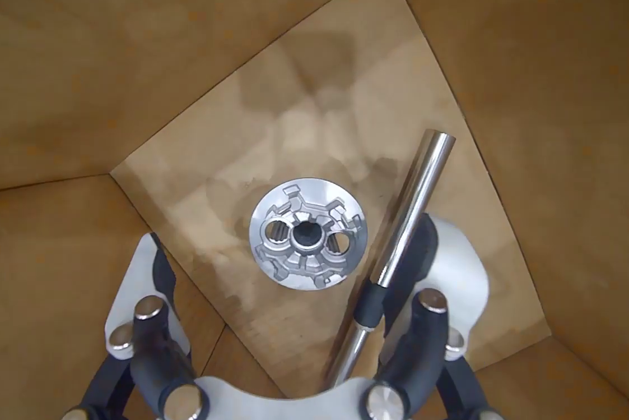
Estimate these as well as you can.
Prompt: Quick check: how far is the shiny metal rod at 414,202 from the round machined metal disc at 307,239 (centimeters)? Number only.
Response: 8.2

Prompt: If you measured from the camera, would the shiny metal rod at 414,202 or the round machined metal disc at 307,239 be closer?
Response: round machined metal disc

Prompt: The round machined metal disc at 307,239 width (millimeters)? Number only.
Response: 59

